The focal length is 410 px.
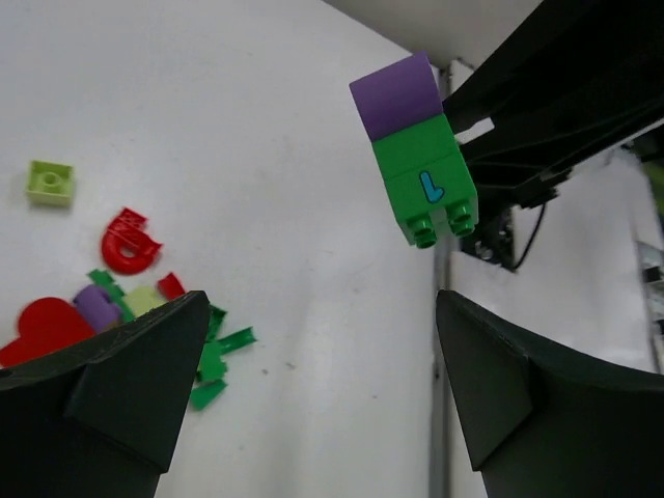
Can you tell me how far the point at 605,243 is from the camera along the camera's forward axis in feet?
2.584

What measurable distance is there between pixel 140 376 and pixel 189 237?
1.079 ft

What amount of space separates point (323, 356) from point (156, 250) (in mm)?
199

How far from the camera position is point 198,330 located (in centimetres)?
14.0

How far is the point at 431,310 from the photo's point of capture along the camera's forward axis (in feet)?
1.731

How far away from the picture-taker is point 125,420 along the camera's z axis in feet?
0.301

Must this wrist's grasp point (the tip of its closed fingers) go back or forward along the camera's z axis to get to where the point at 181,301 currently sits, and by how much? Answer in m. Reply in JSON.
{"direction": "back", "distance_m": 0.019}

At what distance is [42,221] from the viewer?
35.0 centimetres

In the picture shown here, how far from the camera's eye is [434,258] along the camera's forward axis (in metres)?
0.562

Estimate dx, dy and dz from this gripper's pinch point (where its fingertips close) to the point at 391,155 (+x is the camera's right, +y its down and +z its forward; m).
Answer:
(0.029, -0.057, 0.016)

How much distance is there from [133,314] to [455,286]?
40.3 centimetres

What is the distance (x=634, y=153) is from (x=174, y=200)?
42.75 inches

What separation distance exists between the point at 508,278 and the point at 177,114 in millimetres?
509

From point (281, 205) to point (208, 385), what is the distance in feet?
0.701

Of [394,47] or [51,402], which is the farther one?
[394,47]

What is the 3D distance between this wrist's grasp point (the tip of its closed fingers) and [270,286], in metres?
0.291

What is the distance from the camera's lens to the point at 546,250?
2.259 ft

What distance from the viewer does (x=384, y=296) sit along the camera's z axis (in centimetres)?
50.0

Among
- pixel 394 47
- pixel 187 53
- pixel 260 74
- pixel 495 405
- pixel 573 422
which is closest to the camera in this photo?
pixel 573 422

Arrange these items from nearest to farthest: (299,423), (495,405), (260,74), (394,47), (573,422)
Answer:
(573,422)
(495,405)
(299,423)
(260,74)
(394,47)

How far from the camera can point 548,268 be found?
0.675 metres

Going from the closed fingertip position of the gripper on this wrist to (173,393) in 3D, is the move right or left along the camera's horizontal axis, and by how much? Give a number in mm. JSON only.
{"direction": "left", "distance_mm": 41}

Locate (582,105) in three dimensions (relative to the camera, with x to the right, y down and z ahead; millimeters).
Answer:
(106, -64, 172)

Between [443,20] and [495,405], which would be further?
[443,20]

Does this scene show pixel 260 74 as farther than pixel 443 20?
No

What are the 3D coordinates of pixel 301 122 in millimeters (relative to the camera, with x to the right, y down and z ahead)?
(-44, -172, 530)

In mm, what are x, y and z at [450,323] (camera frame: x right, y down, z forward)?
(36, 21, 127)
